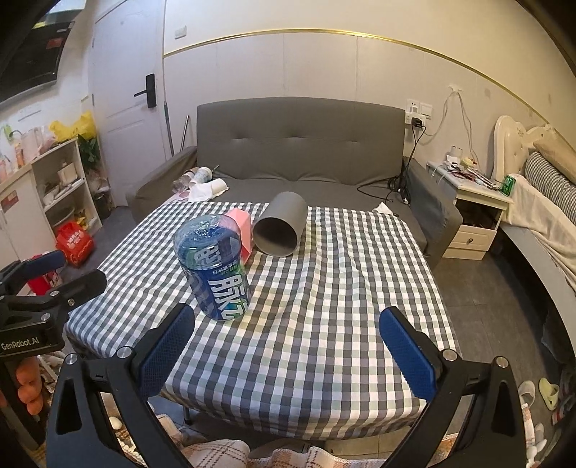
- the spot at pixel [279, 323] distance from viewpoint: 23.9 cm.
- the checked tablecloth at [324, 306] distance from viewpoint: 26.6 cm.
- measured depth of the spot at pixel [458, 215]: 63.5 cm.
